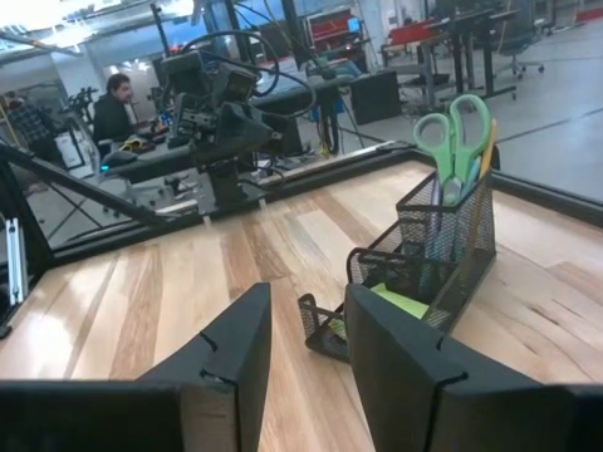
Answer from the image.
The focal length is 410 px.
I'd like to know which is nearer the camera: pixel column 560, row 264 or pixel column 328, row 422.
I'd say pixel column 328, row 422.
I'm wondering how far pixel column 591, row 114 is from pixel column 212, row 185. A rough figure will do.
Straight line: 3828 mm.
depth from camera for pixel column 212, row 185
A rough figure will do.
About 731 mm from the camera.
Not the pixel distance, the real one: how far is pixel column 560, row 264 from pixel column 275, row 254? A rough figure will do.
Best guess: 328 mm.
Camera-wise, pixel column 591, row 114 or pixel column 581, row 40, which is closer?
Pixel column 591, row 114 is the nearer one.
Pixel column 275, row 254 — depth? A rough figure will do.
The camera is 570 mm from pixel column 275, row 254.
